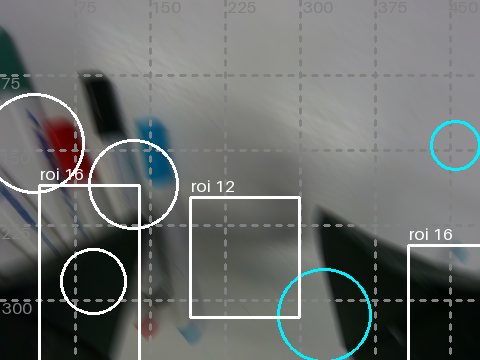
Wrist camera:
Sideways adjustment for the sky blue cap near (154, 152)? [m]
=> 0.038 m left or so.
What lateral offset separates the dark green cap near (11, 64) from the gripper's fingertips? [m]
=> I'd say 0.102 m left.
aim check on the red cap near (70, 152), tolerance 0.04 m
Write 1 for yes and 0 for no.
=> 0
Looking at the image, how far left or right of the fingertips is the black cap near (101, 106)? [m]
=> Roughly 0.062 m left for the black cap near (101, 106).
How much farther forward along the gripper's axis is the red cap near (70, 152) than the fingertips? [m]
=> It's 0.024 m.
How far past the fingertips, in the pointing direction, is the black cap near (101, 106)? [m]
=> Still 0.039 m.
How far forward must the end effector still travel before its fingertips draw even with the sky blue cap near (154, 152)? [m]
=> The sky blue cap near (154, 152) is 0.026 m ahead.
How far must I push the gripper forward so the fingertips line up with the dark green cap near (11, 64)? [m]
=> I'd say 0.050 m.
